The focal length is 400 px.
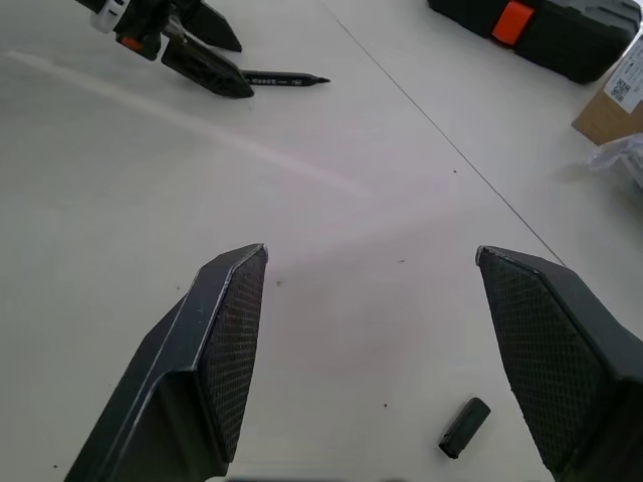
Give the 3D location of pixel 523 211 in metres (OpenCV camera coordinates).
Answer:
(0.154, -0.022, 0.292)

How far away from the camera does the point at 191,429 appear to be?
62mm

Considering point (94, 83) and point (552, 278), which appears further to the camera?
point (94, 83)

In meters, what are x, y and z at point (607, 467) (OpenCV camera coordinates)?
(0.044, 0.035, 0.060)

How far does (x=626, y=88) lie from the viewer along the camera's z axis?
12.47 inches

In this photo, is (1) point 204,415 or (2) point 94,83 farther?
(2) point 94,83

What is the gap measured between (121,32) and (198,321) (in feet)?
0.845

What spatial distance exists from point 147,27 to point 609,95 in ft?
1.201

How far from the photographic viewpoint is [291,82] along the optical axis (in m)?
0.319

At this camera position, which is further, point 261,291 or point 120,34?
point 120,34

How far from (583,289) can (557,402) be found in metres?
0.020

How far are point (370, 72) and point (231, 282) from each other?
344 mm

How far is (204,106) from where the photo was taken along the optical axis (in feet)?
0.942

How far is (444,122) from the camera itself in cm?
34.5

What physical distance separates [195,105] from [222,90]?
2.3cm

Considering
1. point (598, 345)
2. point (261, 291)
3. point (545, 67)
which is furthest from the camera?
point (545, 67)

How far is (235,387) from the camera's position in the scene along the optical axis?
2.87 inches

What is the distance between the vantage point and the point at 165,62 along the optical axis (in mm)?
269

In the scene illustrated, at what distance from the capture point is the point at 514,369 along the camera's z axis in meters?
0.082

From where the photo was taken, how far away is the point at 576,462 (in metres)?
0.063

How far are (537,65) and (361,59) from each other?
223 millimetres

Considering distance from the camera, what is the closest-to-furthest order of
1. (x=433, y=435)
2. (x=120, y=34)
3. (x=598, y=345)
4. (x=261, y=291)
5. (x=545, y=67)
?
1. (x=598, y=345)
2. (x=261, y=291)
3. (x=433, y=435)
4. (x=120, y=34)
5. (x=545, y=67)

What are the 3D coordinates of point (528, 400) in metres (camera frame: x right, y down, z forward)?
(0.041, 0.031, 0.075)
